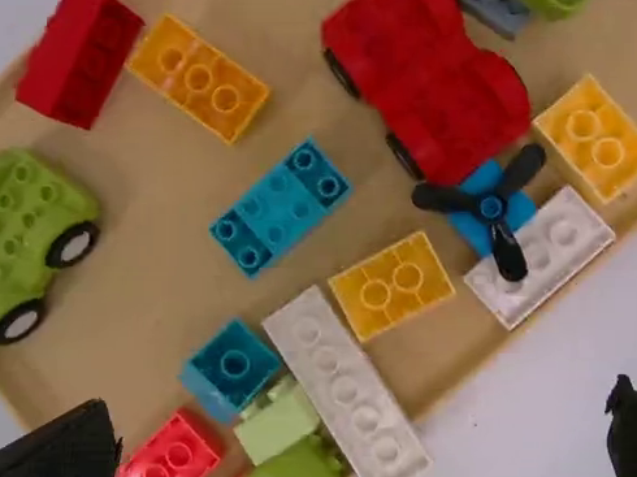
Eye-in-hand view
- To carry the smaller yellow brick at (606, 152) over to the red car at (450, 100), should the arm head toward the right side of the frame?
- No.
- Suppose a straight sweep across the picture passes the smaller yellow brick at (606, 152) and then the orange-yellow block at (211, 87). Does it end on the left or right side?
- Left.
- If a spotlight sweeping sideways lit the red car at (450, 100) first and then the orange-yellow block at (211, 87), which way was it moving, left or right?
- Left.
